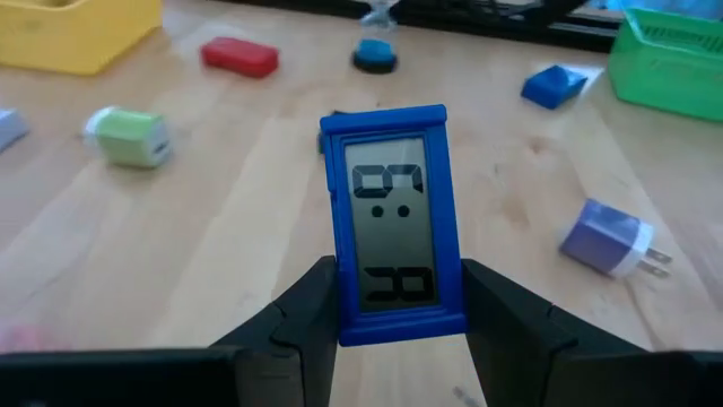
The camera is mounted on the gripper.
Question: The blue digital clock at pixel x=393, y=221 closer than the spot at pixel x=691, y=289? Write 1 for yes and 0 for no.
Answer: 1

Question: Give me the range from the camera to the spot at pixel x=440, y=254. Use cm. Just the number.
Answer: 9.8

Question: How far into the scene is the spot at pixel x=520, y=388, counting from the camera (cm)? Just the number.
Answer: 7.2

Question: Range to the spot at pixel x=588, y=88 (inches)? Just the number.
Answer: 14.2

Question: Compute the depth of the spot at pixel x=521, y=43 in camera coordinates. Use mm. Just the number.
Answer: 426

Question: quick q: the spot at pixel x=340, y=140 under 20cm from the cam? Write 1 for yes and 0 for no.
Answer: 1

